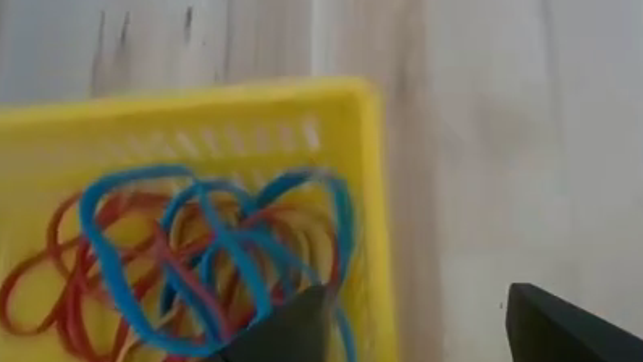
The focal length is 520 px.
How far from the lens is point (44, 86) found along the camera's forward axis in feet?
0.741

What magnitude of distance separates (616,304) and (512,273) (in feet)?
0.110

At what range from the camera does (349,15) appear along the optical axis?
0.211 meters

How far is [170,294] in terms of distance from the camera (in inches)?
6.45

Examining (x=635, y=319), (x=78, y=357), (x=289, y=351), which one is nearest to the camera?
(x=289, y=351)

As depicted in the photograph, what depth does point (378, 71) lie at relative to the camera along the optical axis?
200 mm

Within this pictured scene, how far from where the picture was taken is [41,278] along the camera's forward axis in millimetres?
192

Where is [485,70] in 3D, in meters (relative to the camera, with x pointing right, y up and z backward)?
(0.061, 0.041, -0.192)

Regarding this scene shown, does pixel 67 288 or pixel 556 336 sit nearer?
pixel 556 336

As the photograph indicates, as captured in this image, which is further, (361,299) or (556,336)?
(361,299)

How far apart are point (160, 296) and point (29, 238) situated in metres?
0.065

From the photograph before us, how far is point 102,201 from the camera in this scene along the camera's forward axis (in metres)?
0.169

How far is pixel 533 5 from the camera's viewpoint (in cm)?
19.7

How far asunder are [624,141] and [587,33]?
0.045m

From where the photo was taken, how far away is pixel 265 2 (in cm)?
22.0

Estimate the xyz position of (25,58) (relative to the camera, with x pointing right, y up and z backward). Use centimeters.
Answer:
(-12.1, 5.0, -23.2)

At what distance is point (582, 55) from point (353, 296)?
0.400 feet

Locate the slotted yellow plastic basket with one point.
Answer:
(357, 228)
